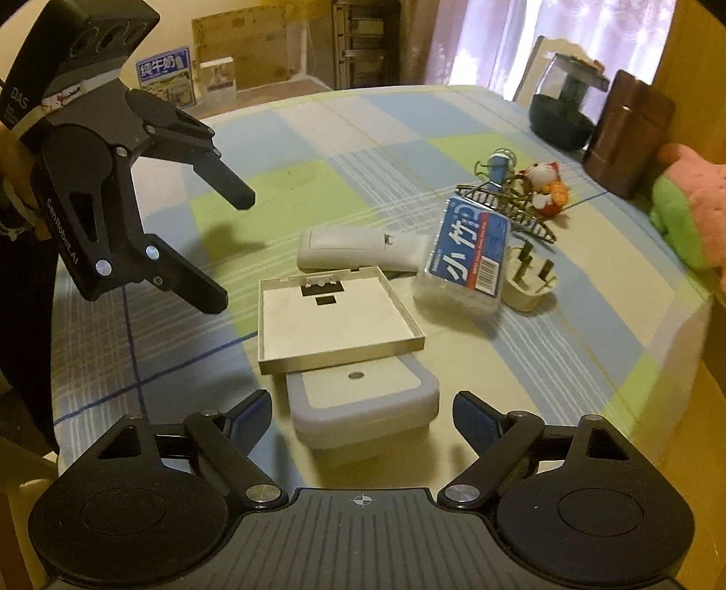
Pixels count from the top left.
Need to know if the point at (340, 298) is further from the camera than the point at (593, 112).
no
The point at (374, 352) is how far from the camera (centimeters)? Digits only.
16.1
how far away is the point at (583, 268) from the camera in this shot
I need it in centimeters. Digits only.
27.2
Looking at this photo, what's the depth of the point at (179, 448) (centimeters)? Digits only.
7.9
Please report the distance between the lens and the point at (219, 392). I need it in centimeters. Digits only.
17.9
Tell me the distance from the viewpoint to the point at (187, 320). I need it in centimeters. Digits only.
20.6
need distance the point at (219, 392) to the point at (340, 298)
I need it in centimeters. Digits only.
9.3
